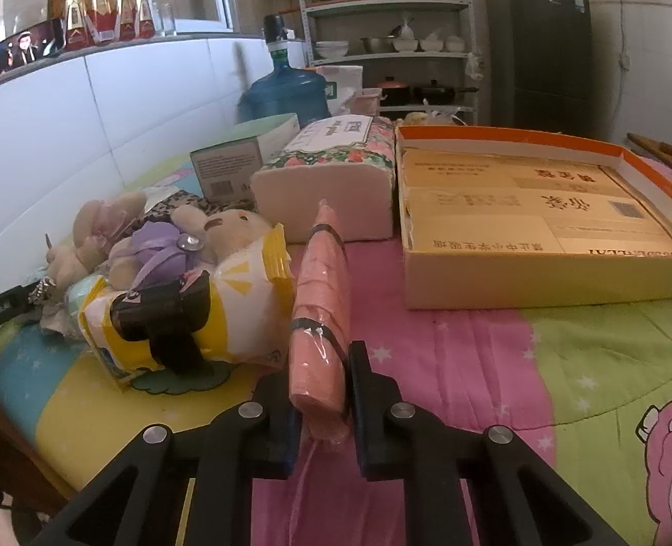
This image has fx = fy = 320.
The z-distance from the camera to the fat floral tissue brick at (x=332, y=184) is 174 millimetres.
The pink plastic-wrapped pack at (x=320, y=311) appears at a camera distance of 105 millimetres.
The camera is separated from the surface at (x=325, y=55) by 1544 millimetres.
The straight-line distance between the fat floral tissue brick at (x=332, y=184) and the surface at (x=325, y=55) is 1845 millimetres.
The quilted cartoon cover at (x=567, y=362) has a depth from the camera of 107 millimetres.
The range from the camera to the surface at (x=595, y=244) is 161 millimetres.
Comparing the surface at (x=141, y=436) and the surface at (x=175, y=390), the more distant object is the surface at (x=175, y=390).
